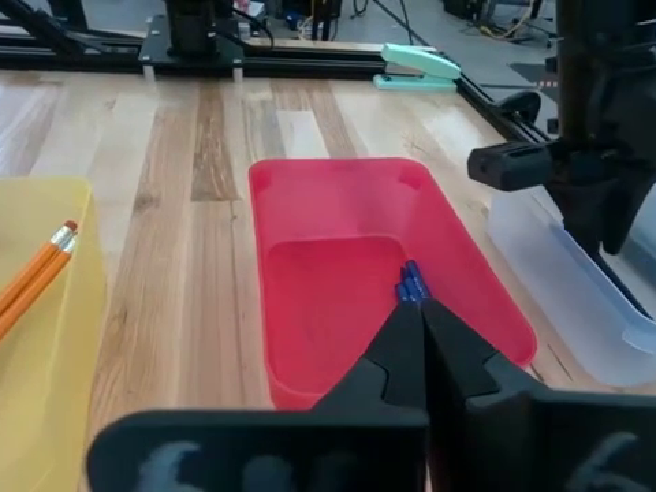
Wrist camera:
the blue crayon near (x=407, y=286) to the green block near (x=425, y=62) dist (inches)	16.2
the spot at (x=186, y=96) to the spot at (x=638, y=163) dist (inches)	18.2
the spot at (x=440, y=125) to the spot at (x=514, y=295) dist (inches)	11.2
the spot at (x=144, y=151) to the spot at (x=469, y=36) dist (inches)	165.9
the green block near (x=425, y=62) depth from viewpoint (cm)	59.8
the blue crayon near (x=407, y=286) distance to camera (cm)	30.5
